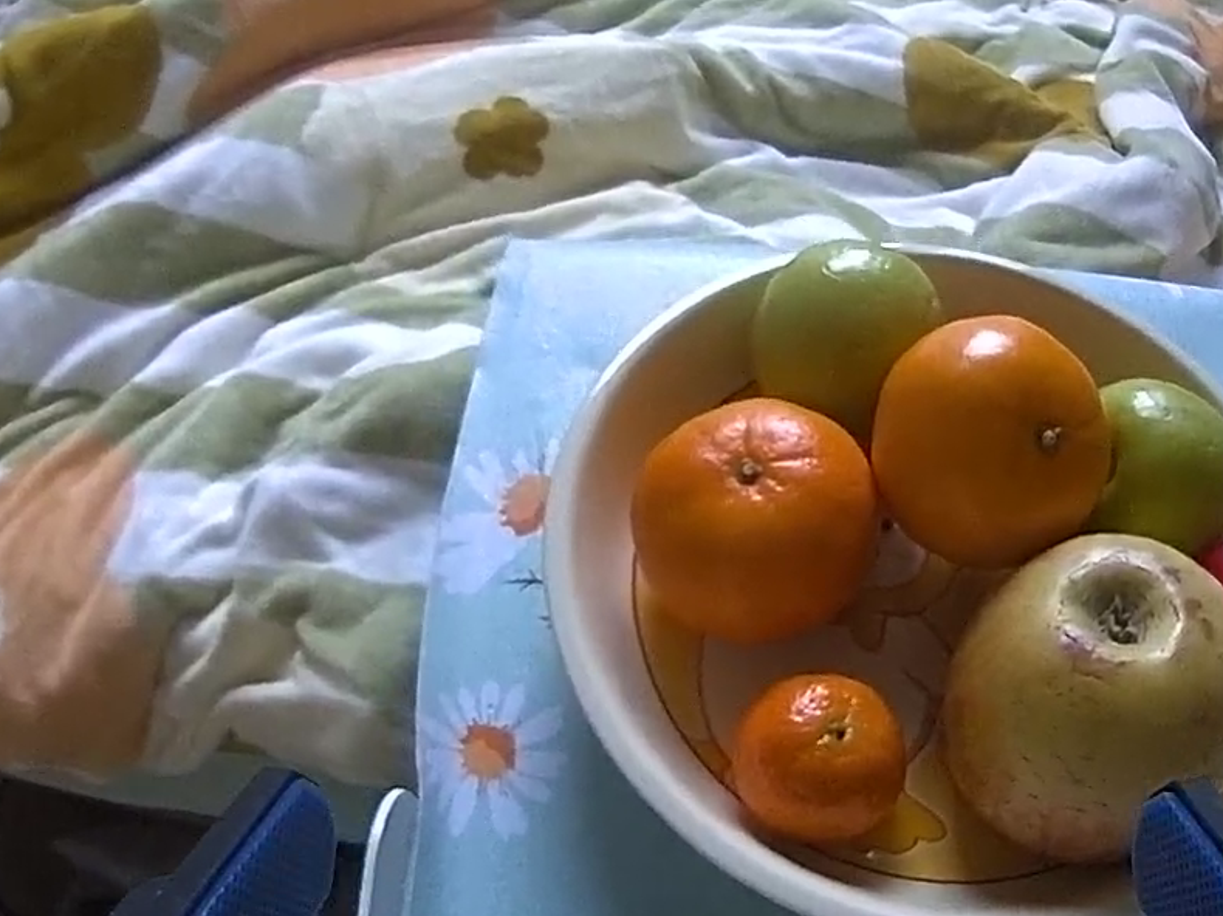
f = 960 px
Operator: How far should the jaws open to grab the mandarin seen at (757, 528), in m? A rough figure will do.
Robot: Around 0.06 metres, I'd say.
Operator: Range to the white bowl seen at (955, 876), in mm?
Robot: Roughly 202 millimetres.
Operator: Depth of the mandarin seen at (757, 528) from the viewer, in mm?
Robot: Somewhere near 202 millimetres.
